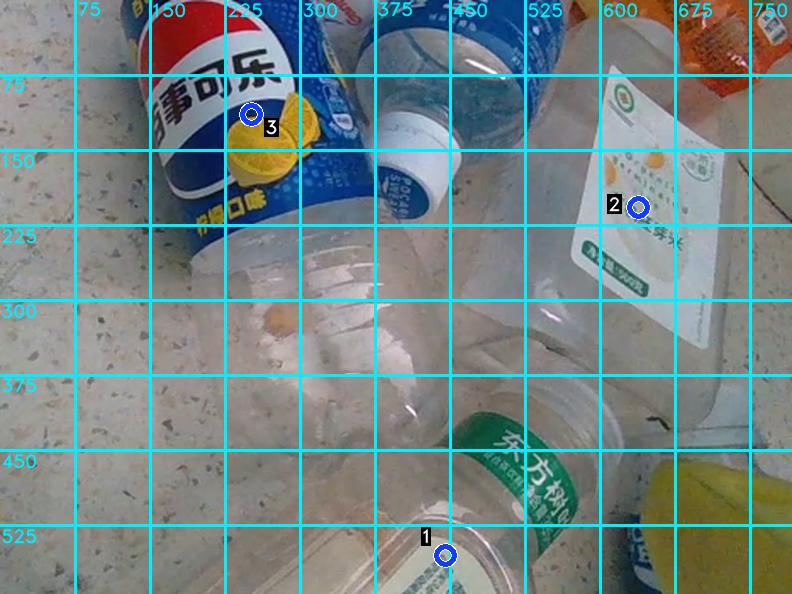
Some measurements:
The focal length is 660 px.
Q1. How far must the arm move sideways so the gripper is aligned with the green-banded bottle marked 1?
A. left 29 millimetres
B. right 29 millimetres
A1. B.

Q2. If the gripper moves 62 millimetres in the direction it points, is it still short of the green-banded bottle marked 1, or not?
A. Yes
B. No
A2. B.

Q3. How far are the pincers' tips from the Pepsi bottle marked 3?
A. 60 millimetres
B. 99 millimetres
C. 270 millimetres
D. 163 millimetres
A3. B.

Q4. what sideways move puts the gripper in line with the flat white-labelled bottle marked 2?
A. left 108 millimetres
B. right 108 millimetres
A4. B.

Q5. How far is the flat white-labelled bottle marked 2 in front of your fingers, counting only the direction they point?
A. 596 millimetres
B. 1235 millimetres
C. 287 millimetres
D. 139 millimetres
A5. D.

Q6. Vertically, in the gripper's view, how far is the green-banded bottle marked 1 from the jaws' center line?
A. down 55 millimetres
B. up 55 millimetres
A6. A.

